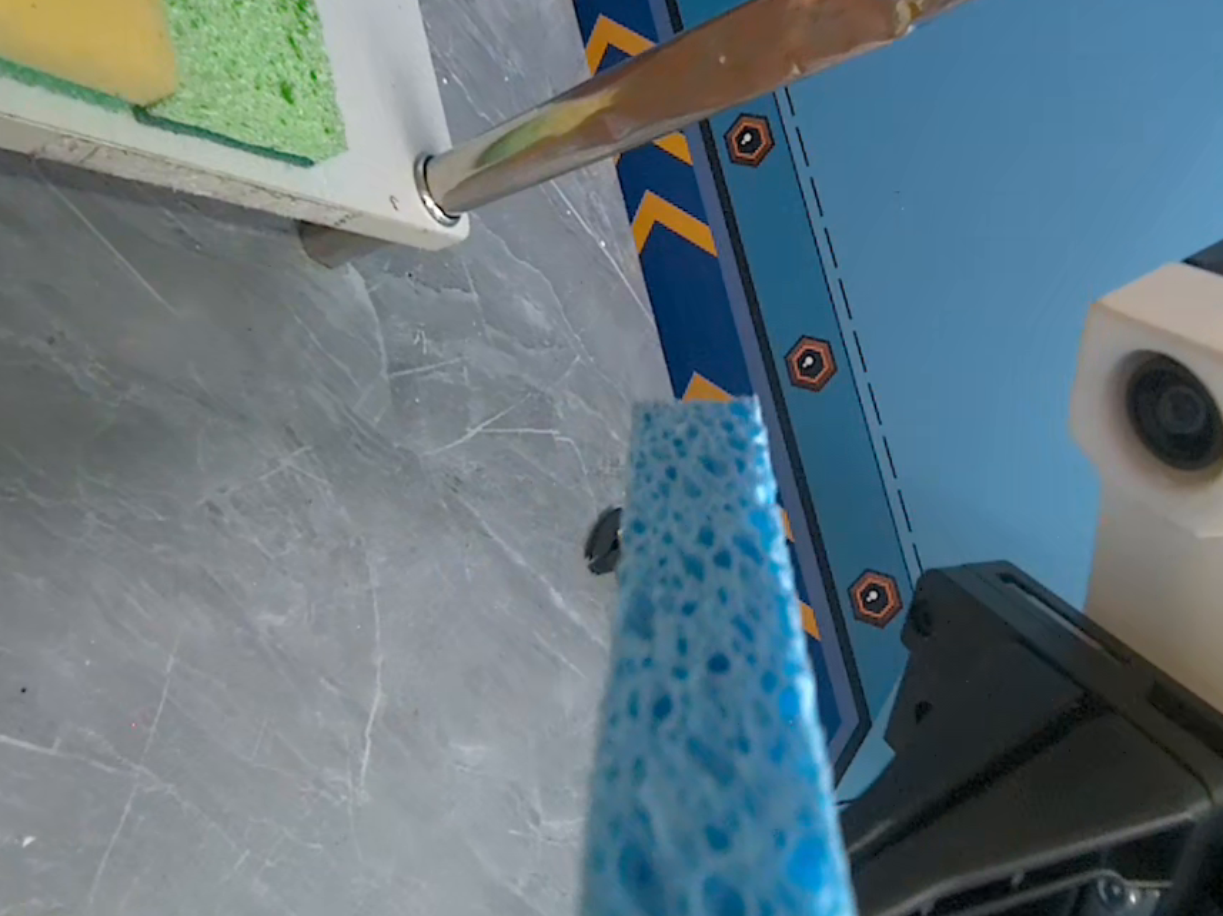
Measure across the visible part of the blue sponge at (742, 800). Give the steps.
Real size ≈ 1.7 cm
Edges: (590, 817), (831, 791)
Size in the image = sqrt((831 - 590)^2 + (817 - 791)^2) = 242 px
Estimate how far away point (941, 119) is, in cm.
80.9
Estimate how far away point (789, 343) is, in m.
0.850
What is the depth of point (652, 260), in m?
0.889
